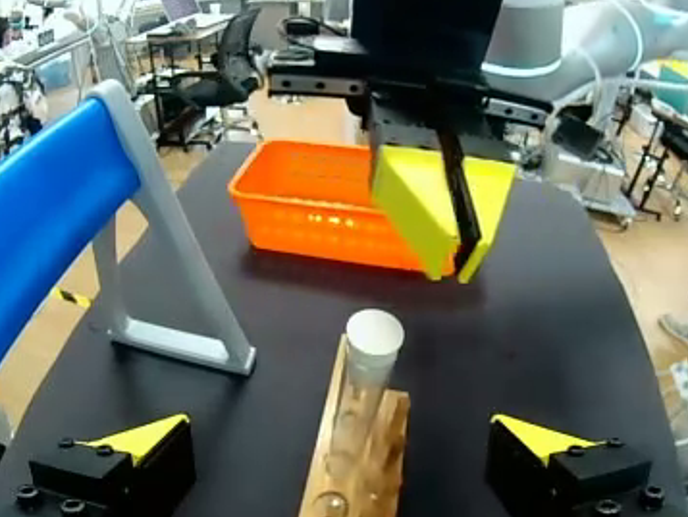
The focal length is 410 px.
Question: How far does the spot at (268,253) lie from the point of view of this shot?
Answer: That's 50.8 cm.

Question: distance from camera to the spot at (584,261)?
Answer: Approximately 53.8 cm.

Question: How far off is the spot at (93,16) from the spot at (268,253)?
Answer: Estimated: 271.7 cm.

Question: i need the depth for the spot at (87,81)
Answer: The depth is 333.7 cm.

